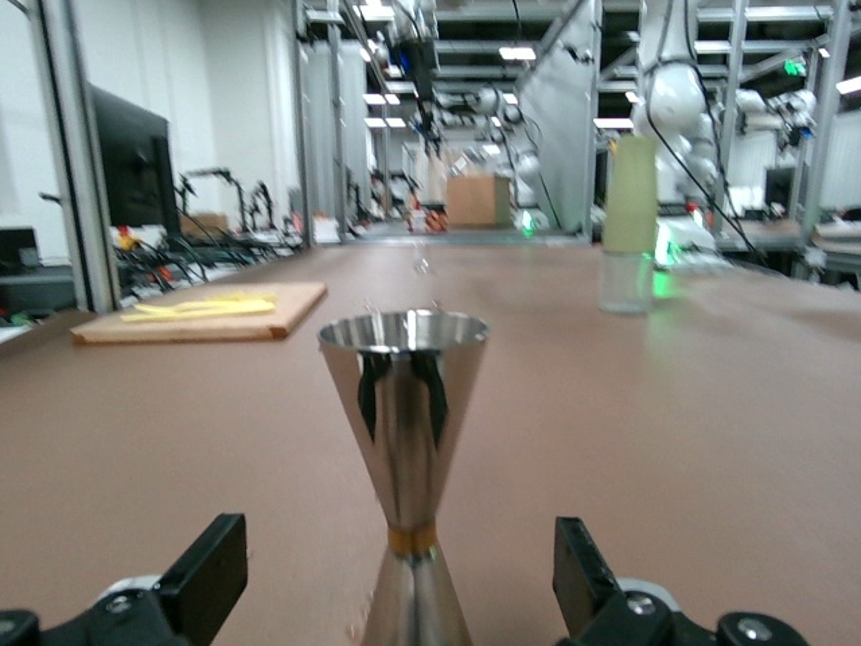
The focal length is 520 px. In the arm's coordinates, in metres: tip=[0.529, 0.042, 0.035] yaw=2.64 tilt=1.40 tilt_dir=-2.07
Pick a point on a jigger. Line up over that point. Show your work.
Jigger: at (404, 390)
Spot straight below the gripper: (404, 546)
Gap right in the image ≈ 0.003 m
Gap up in the image ≈ -0.016 m, ignoring height (the point only appears above the landing spot because of the viewpoint)
Image right, in the arm's axes = (cos(yaw), sin(yaw)) = (cos(2.64), sin(2.64)) = (-0.877, 0.481)
Image up, in the arm's axes = (-sin(yaw), cos(yaw)) = (-0.481, -0.877)
Move = gap right * image right + gap up * image up = 0.003 * (-0.877, 0.481) + (-0.016) * (-0.481, -0.877) = (0.005, 0.015) m
New position = tip + move = (0.529, 0.042) + (0.005, 0.015) = (0.534, 0.057) m
Length of the move = sqrt(0.005^2 + 0.015^2) = 0.016 m
Already lined up (within 0.02 m)? 0.016 < 0.02, so yes
